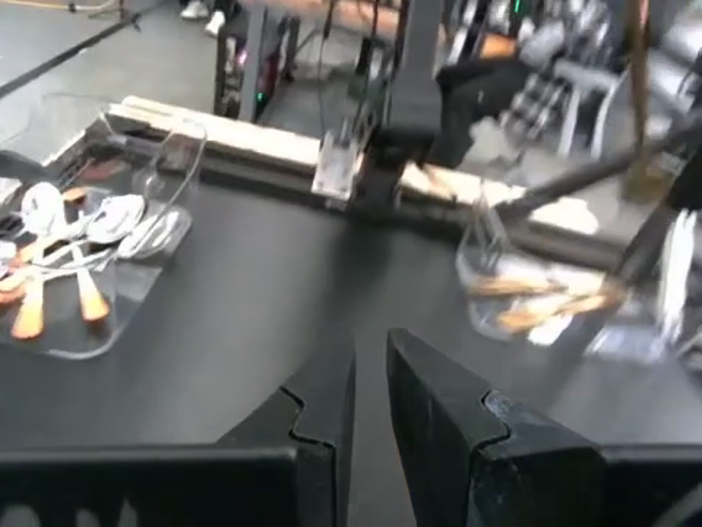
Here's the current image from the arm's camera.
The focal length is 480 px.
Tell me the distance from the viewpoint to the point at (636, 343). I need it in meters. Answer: 0.538
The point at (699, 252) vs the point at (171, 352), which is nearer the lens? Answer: point at (171, 352)
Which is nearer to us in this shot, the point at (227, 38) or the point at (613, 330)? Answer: point at (613, 330)
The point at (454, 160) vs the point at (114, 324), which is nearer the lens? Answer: point at (114, 324)
